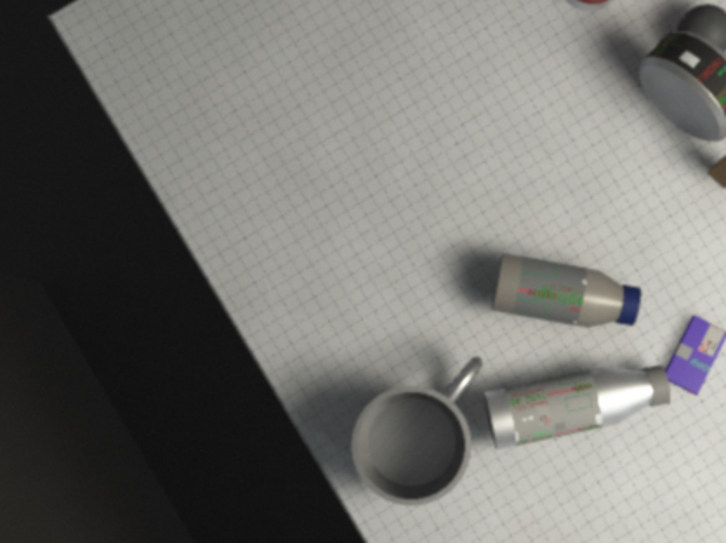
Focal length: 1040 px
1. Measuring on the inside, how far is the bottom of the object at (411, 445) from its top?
6 cm
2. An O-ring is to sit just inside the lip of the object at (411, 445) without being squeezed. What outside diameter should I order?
8 cm
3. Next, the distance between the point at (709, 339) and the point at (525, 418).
16 cm
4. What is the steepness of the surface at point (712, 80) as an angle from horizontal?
9°
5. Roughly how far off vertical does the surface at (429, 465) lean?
90°
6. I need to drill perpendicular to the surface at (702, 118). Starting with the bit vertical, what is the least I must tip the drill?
90°
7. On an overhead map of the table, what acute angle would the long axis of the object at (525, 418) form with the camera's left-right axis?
12°
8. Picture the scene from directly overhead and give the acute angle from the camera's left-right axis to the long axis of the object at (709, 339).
62°
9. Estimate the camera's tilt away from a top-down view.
8°
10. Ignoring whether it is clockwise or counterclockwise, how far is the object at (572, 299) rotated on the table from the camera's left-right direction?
11°
